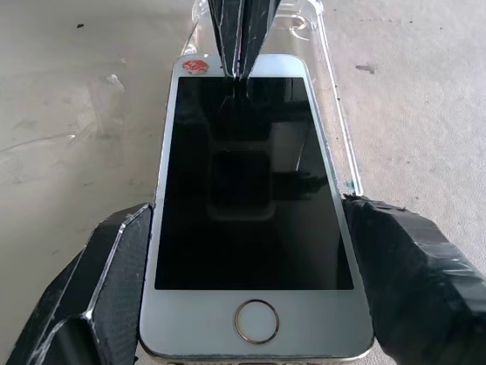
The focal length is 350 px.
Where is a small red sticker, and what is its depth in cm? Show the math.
Location: (195, 67)
Edge pixels: (182, 67), (208, 67)
Apparent size = 208 - 182 = 26 px
True size ~ 1.1 cm
Depth = focal length * true size / apparent size = 350 * 1.1 / 26 = 14.8 cm
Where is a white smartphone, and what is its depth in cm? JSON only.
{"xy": [253, 282], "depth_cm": 8.5}
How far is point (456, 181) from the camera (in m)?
0.125
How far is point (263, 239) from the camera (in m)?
0.092
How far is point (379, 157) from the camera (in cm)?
13.2
